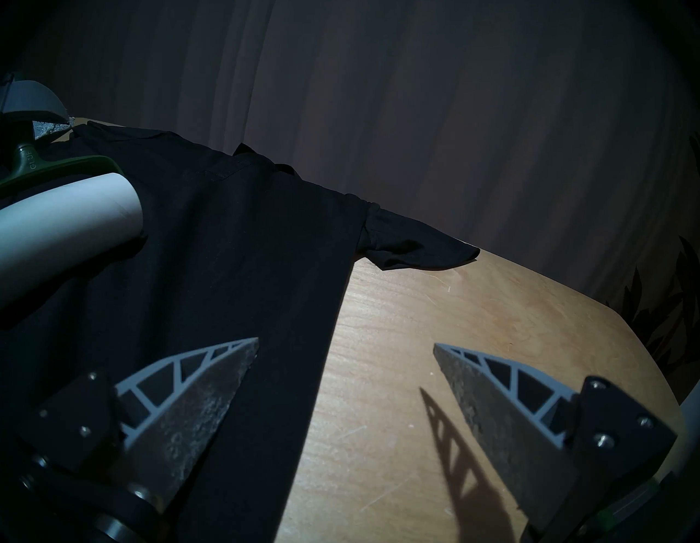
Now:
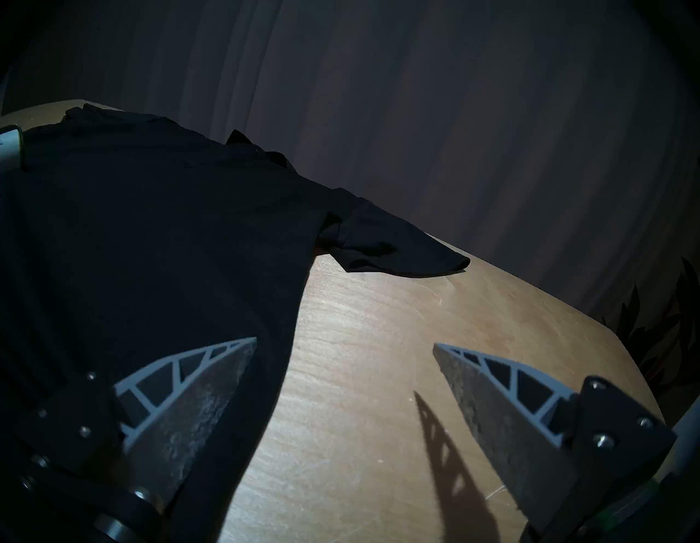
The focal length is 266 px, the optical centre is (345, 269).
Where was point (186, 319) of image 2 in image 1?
[225, 311]
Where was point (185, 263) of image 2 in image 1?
[216, 263]
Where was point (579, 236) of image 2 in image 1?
[578, 222]
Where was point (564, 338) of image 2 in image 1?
[568, 318]
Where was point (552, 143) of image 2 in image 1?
[546, 133]
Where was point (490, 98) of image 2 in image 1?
[482, 92]
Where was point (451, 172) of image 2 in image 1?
[449, 167]
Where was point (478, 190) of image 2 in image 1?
[476, 183]
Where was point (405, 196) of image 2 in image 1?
[404, 194]
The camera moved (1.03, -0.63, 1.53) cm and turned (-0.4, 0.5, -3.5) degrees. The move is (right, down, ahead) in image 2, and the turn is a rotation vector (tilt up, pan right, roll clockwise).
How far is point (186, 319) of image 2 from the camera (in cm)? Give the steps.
Match in image 1: (225, 311)
Lens distortion: too large to triangulate
Estimated depth ≈ 11.9 cm
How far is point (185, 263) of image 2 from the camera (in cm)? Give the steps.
Match in image 1: (216, 263)
Lens distortion: too large to triangulate
Estimated depth ≈ 14.7 cm
